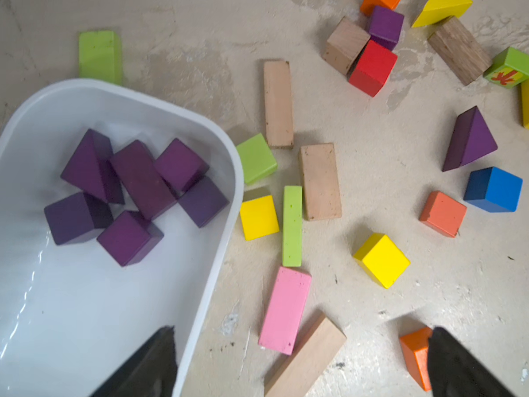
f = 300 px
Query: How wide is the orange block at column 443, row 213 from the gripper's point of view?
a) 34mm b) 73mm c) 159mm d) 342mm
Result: a)
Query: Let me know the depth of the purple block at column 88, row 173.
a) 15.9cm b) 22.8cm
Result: b)
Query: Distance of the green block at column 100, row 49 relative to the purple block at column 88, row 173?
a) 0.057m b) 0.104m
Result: b)
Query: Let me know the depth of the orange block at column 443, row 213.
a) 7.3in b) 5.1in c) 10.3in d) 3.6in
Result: c)
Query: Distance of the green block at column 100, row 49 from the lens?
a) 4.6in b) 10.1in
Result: b)
